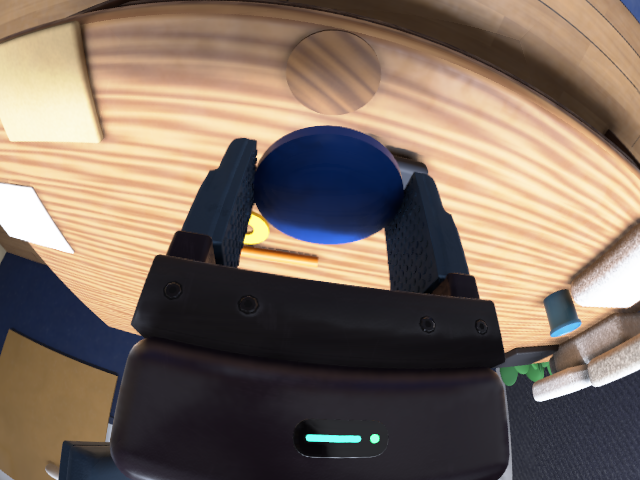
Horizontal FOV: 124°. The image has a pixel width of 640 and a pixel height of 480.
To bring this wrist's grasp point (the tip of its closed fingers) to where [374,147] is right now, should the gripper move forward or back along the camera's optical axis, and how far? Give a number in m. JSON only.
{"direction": "back", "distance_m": 0.025}

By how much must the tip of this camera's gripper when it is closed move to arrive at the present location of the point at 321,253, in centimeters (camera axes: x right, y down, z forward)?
(-0.2, 4.4, 30.7)

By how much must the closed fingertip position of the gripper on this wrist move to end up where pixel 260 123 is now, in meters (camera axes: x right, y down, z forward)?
(-0.062, -0.090, 0.139)

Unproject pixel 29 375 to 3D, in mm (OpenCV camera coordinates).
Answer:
(-2681, 1250, 1556)

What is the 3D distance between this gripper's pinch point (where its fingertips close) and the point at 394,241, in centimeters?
3.8

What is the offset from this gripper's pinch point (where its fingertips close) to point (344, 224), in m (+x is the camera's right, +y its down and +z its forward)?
(0.007, 0.016, 0.006)

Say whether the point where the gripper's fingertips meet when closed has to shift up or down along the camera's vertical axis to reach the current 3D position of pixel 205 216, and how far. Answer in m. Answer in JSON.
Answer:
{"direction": "down", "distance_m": 0.017}

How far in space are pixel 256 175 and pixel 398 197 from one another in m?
0.060

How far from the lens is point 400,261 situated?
0.392ft

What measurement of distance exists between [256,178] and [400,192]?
6.0 centimetres

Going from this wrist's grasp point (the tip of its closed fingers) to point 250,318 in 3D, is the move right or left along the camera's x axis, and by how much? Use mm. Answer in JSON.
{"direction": "left", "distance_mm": 19}

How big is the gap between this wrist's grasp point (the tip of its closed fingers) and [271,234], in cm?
28.6

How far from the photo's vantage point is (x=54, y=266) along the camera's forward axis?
0.558 m

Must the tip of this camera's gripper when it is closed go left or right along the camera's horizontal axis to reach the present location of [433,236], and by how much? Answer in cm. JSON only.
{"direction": "right", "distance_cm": 3.5}

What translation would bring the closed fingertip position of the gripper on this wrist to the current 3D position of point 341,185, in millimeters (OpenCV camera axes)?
(5, 2, -13)

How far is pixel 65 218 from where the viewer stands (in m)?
0.396

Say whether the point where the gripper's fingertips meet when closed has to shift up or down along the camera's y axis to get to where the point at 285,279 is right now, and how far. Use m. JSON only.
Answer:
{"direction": "down", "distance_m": 0.033}

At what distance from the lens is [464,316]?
0.233ft

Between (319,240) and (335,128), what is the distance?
5.9 cm

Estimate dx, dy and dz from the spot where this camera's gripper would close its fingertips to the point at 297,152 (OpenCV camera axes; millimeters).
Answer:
(-12, -9, -24)
